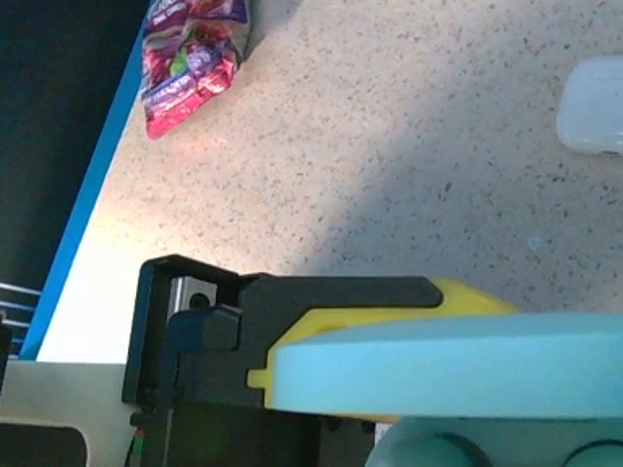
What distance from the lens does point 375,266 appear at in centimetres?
36.6

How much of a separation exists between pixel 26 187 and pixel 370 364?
2.191ft

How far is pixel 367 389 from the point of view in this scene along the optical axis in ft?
0.22

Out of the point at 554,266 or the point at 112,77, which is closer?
the point at 554,266

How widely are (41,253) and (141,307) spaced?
0.60m

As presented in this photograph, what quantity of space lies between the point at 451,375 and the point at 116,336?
52.2 centimetres

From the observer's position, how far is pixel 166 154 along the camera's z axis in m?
0.57

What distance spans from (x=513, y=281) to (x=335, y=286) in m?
0.20

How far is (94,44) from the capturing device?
676mm

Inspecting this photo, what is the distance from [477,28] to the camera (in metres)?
0.36

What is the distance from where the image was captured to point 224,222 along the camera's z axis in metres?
0.48

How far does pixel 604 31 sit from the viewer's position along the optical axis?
1.004 feet

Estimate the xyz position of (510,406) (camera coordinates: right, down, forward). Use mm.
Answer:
(19, 16, 58)

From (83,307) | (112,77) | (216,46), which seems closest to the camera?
(216,46)

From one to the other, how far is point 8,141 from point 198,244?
10.60 inches

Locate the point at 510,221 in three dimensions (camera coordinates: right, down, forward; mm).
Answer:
(100, -6, 312)

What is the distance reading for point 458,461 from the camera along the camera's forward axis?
8.9cm

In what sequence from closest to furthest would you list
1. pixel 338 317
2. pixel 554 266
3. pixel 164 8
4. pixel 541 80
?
pixel 338 317
pixel 554 266
pixel 541 80
pixel 164 8

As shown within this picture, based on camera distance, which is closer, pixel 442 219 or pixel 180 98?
pixel 442 219

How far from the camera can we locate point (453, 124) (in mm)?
356

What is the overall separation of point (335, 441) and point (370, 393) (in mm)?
96

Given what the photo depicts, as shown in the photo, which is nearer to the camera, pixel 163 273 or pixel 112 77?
pixel 163 273

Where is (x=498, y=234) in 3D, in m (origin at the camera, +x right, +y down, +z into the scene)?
(0.095, 0.000, 0.315)
